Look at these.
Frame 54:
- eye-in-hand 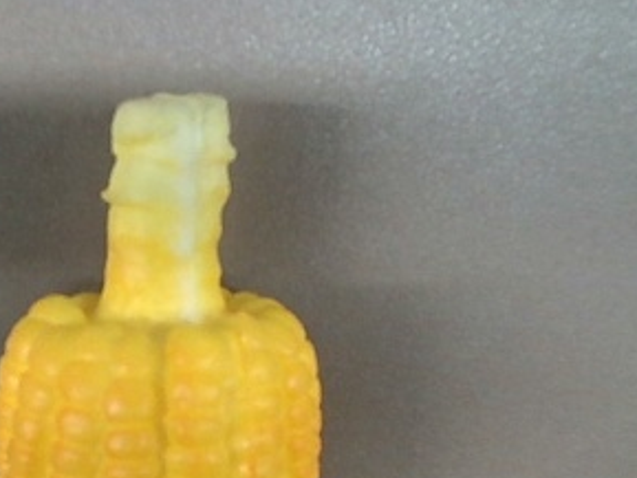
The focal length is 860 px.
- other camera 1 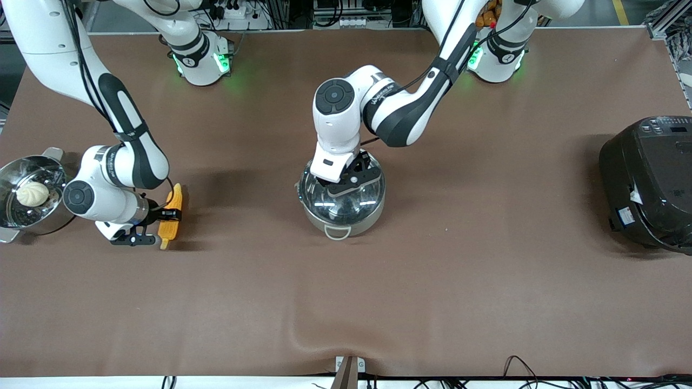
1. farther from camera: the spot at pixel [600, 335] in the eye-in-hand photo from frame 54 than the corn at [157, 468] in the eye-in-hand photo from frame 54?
Yes.
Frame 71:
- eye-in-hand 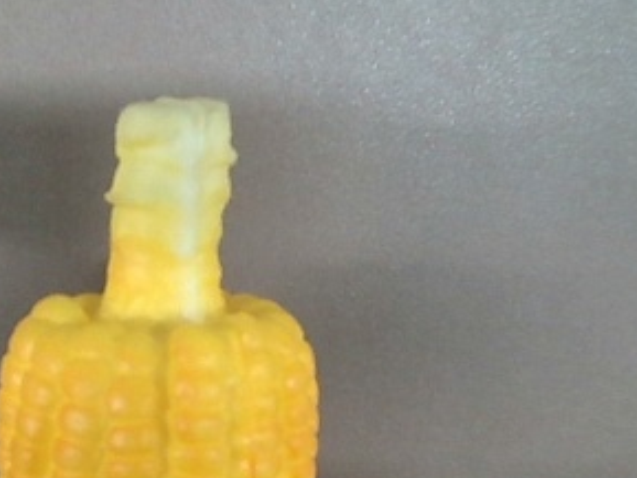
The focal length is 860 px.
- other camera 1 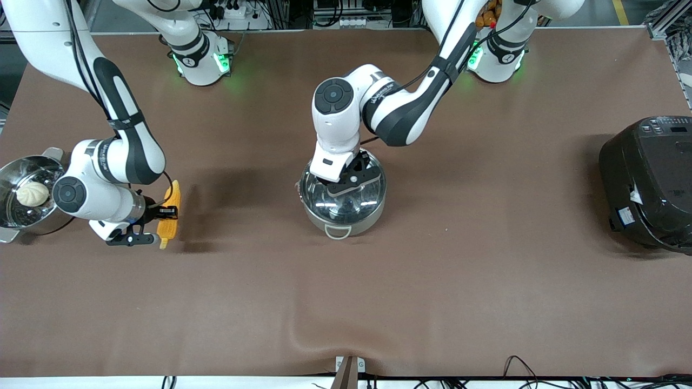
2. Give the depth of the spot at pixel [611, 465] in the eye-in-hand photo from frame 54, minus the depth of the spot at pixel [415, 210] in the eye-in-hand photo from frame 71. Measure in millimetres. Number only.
-36
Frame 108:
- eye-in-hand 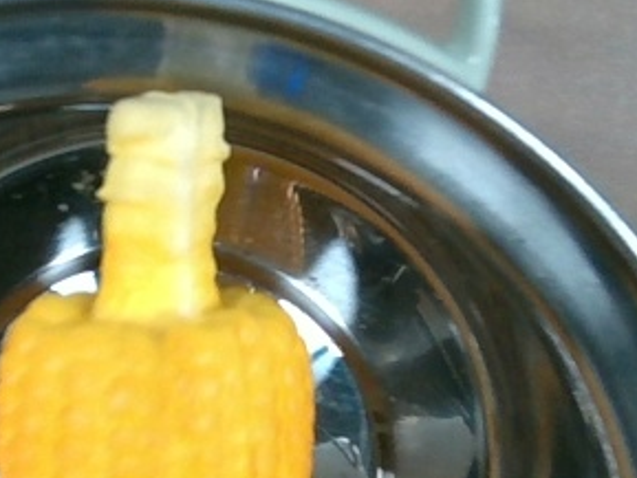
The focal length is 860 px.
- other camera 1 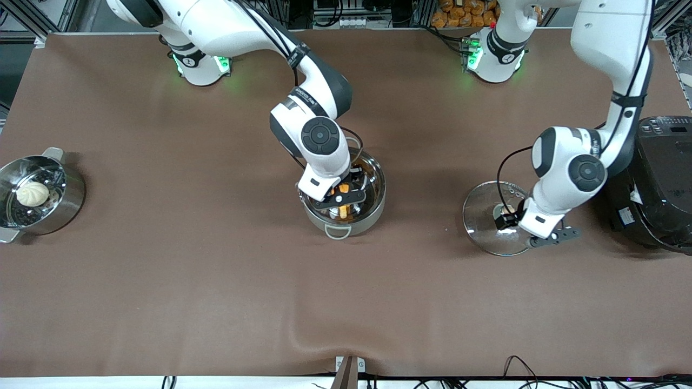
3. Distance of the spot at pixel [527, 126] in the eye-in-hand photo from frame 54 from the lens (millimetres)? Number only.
149
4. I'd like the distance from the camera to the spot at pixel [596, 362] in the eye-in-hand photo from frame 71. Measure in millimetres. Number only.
207
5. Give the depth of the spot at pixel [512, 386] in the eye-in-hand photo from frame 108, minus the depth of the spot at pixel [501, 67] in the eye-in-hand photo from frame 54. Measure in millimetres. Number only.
61
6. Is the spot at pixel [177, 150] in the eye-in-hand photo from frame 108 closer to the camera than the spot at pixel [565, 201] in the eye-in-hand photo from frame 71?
Yes.
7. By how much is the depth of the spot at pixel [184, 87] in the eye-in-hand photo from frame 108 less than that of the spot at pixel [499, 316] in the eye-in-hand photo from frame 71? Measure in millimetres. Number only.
51
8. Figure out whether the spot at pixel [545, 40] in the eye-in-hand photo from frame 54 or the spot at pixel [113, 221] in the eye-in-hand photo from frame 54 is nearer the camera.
spot at pixel [113, 221] in the eye-in-hand photo from frame 54
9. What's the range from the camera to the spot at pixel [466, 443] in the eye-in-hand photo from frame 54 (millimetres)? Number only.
158
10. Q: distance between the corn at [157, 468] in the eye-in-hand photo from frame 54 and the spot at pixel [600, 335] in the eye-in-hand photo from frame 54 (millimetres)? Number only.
84
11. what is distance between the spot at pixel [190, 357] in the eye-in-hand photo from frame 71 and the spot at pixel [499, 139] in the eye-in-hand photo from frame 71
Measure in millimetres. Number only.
99
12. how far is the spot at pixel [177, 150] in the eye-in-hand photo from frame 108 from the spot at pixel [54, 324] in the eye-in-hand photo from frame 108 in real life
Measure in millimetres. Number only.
36
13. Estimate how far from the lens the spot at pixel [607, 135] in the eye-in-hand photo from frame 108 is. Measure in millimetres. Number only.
278
